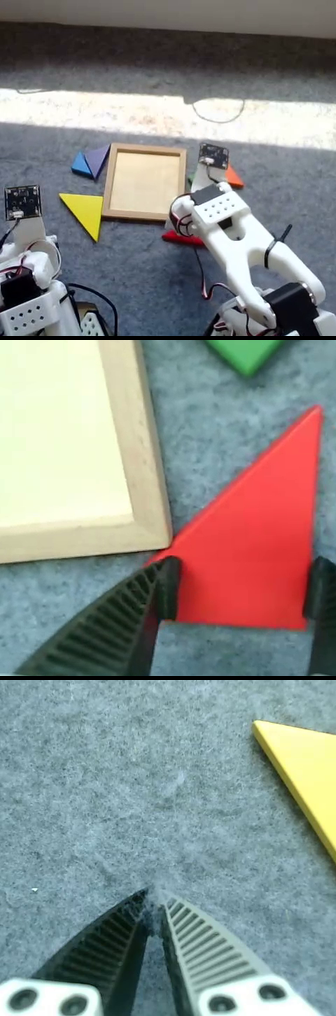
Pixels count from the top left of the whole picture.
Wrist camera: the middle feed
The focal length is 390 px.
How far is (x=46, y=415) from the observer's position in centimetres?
11.8

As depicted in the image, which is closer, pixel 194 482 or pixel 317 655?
pixel 317 655

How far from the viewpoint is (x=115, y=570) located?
13.7cm

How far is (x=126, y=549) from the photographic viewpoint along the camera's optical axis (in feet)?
0.402

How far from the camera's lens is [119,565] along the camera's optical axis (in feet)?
0.448

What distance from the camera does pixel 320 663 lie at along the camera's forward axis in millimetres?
80

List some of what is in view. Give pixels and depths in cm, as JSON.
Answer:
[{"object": "square wooden tray", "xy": [142, 422], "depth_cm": 10.8}]

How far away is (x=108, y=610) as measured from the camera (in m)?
0.099

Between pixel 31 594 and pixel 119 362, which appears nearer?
pixel 119 362

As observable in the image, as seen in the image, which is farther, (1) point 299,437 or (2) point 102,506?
(2) point 102,506

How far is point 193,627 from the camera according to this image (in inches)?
5.52

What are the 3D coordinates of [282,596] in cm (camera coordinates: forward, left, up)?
(11.9, -3.5, -2.7)

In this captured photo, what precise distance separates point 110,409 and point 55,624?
0.274 feet

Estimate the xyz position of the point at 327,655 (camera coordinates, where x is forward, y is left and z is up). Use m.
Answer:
(0.082, -0.034, -0.031)

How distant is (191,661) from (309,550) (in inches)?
2.55

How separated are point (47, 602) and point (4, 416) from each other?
6.7 centimetres

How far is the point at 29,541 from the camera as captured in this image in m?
0.128

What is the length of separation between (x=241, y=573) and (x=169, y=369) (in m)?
0.063
